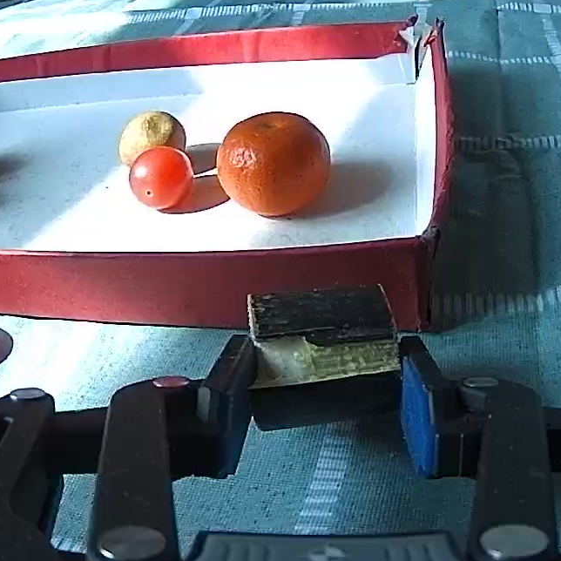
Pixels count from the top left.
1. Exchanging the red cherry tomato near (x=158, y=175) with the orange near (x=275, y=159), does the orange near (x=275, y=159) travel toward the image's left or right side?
Left.
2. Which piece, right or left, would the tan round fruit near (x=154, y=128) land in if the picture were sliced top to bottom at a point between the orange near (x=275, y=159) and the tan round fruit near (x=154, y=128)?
Left.
